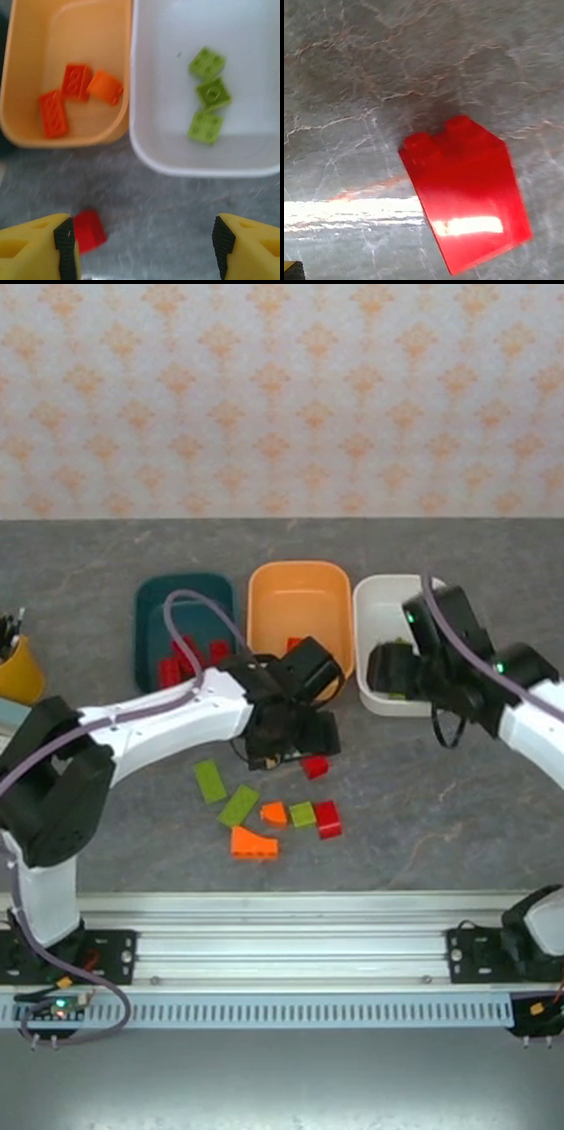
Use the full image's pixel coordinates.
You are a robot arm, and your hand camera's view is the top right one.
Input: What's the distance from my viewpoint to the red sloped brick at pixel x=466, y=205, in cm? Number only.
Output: 11.1
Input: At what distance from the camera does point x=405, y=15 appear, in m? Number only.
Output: 0.122
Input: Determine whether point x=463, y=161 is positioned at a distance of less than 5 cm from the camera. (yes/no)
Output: no
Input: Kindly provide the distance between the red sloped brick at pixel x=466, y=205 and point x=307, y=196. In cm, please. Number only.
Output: 6.1
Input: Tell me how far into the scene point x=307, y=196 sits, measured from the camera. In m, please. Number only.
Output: 0.133
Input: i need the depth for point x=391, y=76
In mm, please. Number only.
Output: 127
